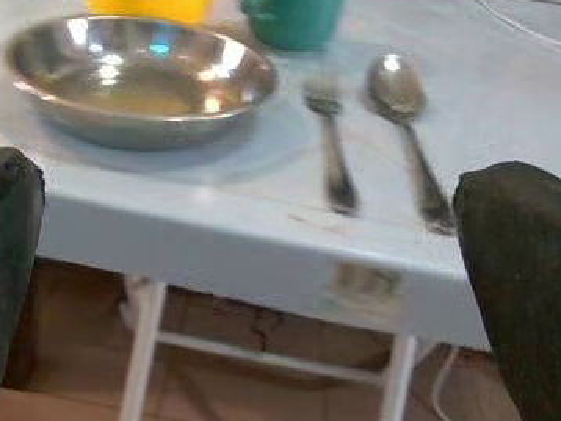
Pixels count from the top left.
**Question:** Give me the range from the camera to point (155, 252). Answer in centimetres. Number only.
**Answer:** 29

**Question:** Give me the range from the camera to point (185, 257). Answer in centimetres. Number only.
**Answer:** 29

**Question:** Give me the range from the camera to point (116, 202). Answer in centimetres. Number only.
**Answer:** 28

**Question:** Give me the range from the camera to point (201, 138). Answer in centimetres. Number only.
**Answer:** 33

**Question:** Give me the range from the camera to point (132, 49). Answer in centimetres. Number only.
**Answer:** 41

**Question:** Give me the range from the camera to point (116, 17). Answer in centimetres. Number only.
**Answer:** 41

